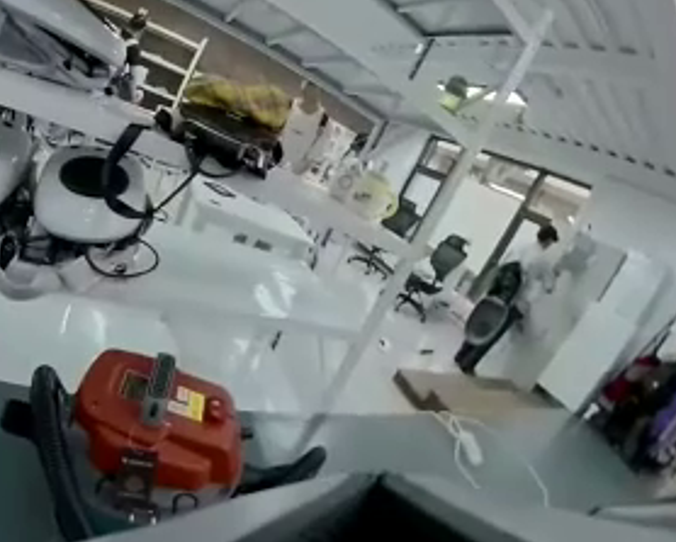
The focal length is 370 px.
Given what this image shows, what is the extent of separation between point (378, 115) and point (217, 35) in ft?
14.537

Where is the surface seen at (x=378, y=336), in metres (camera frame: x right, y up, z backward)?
(0.353, -0.581, -3.187)

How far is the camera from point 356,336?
1316 mm

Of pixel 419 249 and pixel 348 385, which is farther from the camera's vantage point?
pixel 348 385

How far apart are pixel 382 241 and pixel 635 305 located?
313.1cm

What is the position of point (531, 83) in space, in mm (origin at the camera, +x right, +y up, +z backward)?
(1914, 1928, -3224)

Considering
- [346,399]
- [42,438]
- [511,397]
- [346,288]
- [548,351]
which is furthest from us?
[346,288]

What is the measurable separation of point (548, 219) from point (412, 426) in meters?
3.762

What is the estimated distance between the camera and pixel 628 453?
2.319 m

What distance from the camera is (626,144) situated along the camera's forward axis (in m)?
3.115

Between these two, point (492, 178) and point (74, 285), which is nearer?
point (74, 285)

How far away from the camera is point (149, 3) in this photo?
4075 millimetres

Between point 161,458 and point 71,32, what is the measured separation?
40.45 inches

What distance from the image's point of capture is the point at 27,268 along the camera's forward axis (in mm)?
737

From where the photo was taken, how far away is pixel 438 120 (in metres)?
1.047

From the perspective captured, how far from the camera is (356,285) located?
438.7 centimetres

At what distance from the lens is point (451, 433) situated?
1.624 metres
